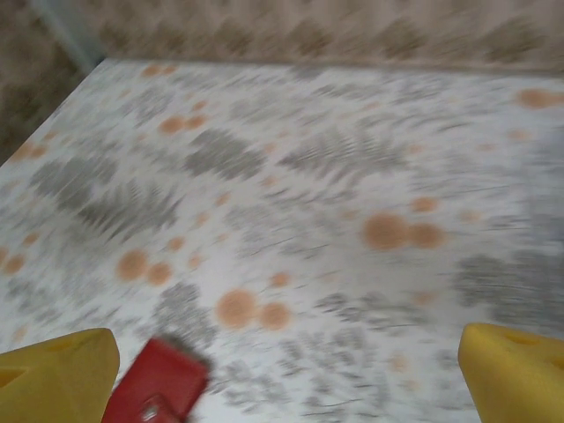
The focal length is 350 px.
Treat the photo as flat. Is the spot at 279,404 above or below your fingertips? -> Below.
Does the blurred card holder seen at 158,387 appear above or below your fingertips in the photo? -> Below.
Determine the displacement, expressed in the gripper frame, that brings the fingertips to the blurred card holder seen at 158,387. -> Left 0.117m, down 0.209m, forward 0.148m.
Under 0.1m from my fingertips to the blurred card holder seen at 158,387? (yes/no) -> No.
